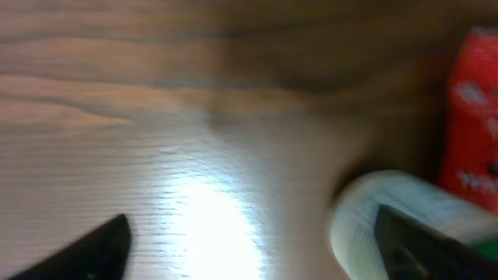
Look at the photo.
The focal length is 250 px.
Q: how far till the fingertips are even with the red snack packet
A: roughly 3.9 cm
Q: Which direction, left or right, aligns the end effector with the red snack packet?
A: right
